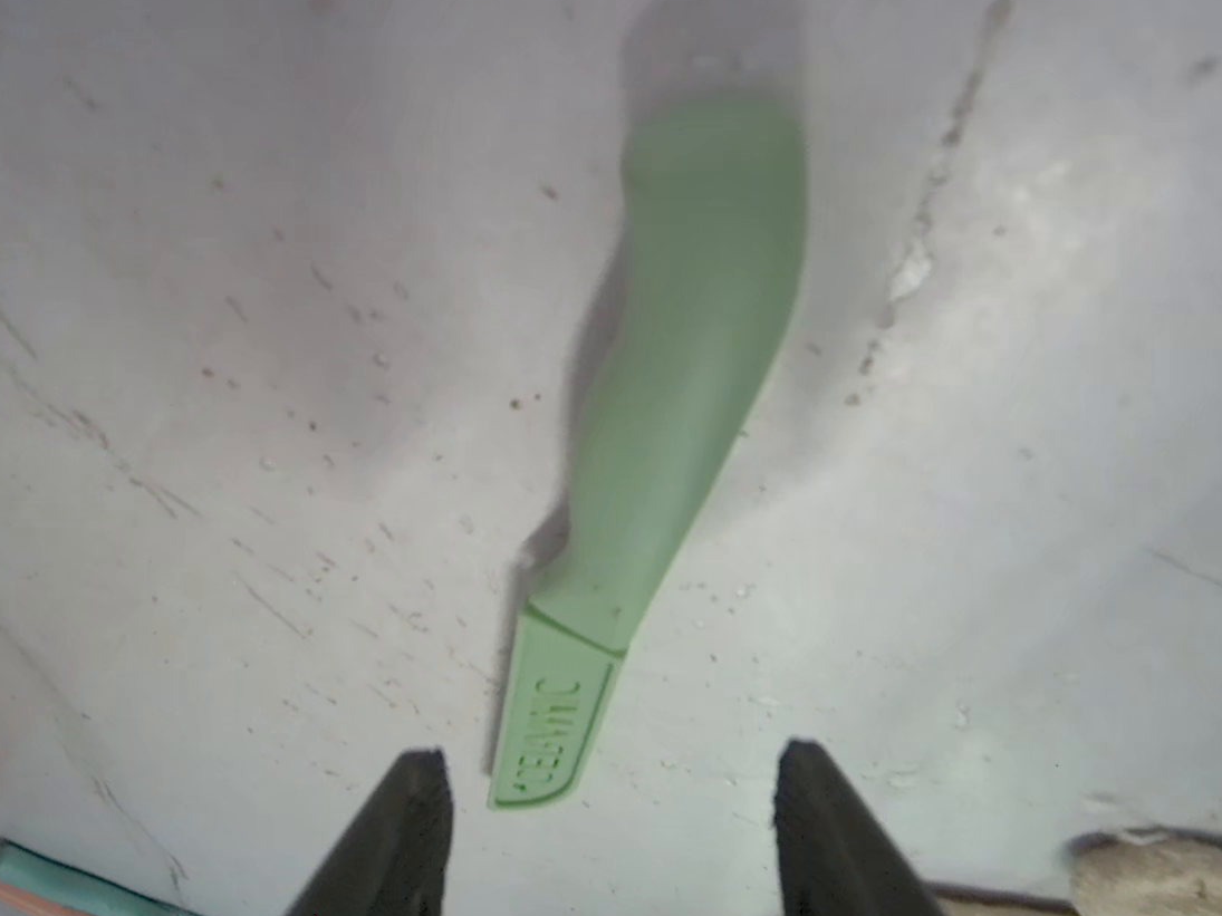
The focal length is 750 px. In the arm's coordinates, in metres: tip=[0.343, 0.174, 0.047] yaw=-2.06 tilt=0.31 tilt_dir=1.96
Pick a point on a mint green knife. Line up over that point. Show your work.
Mint green knife: at (694, 368)
Spot straight below the gripper: (643, 596)
Offset right in the picture: about 0.004 m
Offset up in the picture: about 0.043 m
Picture right, in the arm's axes = (cos(yaw), sin(yaw)) = (cos(-2.06), sin(-2.06)) = (-0.470, -0.883)
Picture up, in the arm's axes = (-sin(yaw), cos(yaw)) = (0.883, -0.470)
Move = offset right * picture right + offset up * picture up = 0.004 * (-0.470, -0.883) + 0.043 * (0.883, -0.470) = (0.036, -0.024) m
Goal = tip + move = (0.343, 0.174) + (0.036, -0.024) = (0.379, 0.150) m
Length of the move = sqrt(0.036^2 + (-0.024)^2) = 0.043 m
Lined up before moving (within 0.02 m)? 0.043 >= 0.02, so no
